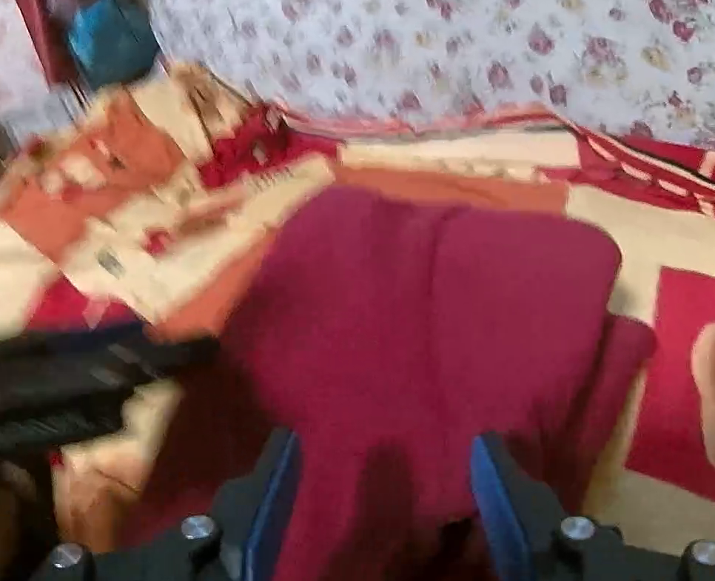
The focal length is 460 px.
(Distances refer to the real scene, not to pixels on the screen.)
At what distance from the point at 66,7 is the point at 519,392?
117.7cm

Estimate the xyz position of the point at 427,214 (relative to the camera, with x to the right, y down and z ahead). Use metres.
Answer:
(0.035, -0.039, 0.228)

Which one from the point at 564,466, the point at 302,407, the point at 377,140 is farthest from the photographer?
the point at 377,140

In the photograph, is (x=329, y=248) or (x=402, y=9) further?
(x=402, y=9)

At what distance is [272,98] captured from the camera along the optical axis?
0.62m

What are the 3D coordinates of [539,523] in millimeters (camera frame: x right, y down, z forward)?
(35, 44, 74)

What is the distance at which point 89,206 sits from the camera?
0.51m

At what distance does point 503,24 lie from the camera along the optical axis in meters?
0.41

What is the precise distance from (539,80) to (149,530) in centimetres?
48.7

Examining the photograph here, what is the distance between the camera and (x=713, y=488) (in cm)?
14.0

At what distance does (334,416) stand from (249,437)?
4.1 centimetres

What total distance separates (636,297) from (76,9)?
116.9 cm

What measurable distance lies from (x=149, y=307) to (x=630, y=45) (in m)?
0.50

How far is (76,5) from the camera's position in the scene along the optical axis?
2.433ft

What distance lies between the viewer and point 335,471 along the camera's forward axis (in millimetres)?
152

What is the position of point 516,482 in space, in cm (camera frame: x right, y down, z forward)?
(3.4, 4.1, 8.6)

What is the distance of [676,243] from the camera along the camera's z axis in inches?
10.89

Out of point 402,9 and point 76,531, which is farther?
point 402,9

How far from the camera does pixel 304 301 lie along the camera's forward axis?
217mm

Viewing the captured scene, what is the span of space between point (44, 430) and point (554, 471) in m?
0.17

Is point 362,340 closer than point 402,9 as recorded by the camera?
Yes

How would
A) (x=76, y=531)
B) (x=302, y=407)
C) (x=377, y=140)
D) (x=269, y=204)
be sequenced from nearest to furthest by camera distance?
(x=302, y=407)
(x=76, y=531)
(x=269, y=204)
(x=377, y=140)

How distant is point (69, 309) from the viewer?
1.417 feet
